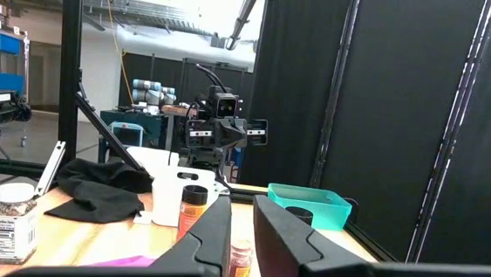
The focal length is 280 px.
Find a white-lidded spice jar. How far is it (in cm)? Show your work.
Position in the image: (13, 215)
Edge pixels: (14, 183), (14, 263)
Apparent span = 263 - 183 = 80 px
Physical span ≈ 11.1 cm
Depth = focal length × physical span / apparent span = 280 × 11.1 / 80 = 38.9 cm
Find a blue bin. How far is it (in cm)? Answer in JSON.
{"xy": [329, 208], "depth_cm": 65.8}
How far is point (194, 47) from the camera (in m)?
4.61
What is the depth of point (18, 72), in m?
4.04
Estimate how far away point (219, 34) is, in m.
4.45
